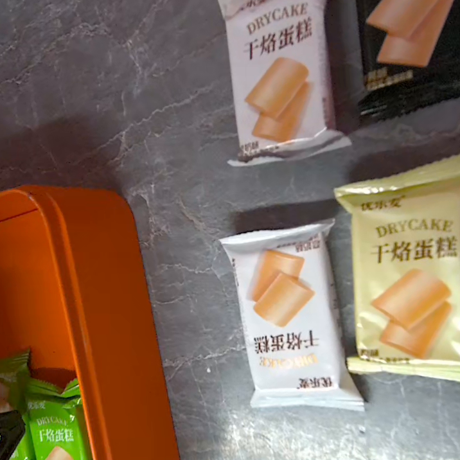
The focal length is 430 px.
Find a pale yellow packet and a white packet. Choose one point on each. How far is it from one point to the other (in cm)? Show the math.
Pale yellow packet: at (414, 266), depth ≈ 17.3 cm
White packet: at (277, 43), depth ≈ 18.4 cm
Offset across the image ≈ 10.4 cm
Depth offset = 18.4 - 17.3 = 1.1 cm
Straight-line distance = √(offset across the image² + depth offset²) = √(10.4² + 1.1²) = 10.5 cm
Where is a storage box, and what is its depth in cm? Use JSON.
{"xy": [113, 303], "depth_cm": 21.8}
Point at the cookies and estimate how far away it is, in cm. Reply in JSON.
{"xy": [428, 3], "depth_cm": 15.9}
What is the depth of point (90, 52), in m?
0.24
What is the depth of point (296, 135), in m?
0.18
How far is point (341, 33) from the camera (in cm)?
18.7
